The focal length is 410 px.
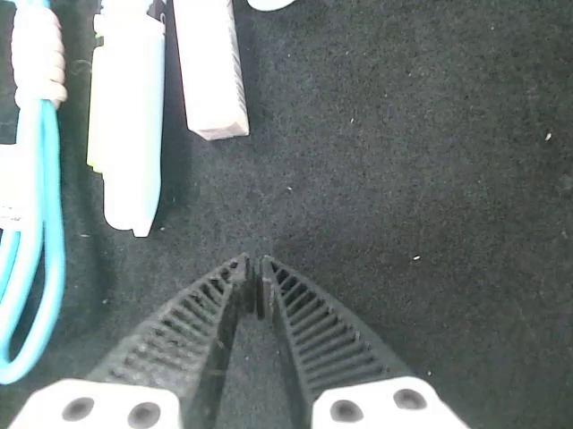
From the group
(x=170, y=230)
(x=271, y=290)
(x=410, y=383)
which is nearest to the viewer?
(x=410, y=383)

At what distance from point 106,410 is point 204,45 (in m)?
0.11

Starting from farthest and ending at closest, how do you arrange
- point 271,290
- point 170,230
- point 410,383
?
1. point 170,230
2. point 271,290
3. point 410,383

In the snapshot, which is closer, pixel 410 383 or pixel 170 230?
pixel 410 383

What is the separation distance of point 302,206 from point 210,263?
0.127ft

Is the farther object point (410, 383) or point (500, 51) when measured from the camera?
point (500, 51)

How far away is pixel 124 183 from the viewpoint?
13.7 centimetres

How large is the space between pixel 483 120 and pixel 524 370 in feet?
0.27

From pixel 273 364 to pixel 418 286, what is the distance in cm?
5.7

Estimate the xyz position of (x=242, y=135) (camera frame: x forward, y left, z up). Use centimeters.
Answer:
(14.6, 1.4, 2.6)

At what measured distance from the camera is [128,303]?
14.8 centimetres

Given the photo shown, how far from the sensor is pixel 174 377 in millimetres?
83

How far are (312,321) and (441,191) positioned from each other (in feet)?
0.22

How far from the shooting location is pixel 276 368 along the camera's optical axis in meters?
0.14

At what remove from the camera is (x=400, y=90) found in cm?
14.0

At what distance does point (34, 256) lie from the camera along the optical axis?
0.446 ft

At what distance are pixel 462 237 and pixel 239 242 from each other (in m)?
0.08

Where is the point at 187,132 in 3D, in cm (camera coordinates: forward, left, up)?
(14.8, 3.4, 2.8)

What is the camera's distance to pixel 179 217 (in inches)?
5.80

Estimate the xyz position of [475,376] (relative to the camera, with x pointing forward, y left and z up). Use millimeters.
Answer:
(134, -64, -55)

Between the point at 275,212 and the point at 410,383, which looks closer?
the point at 410,383

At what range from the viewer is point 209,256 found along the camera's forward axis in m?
0.15

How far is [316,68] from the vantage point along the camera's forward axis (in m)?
0.14
